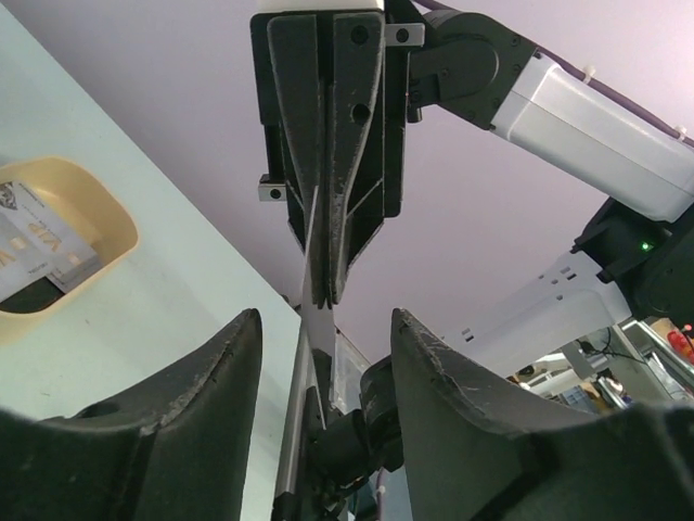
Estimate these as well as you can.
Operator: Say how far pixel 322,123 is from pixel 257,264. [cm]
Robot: 57 centimeters
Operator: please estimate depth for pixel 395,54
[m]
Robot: 0.22 meters
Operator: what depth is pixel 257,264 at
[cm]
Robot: 75 centimeters
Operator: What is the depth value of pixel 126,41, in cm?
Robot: 61 centimeters
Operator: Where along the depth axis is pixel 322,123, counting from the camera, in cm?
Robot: 20 centimeters
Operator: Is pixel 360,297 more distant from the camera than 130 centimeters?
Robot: no
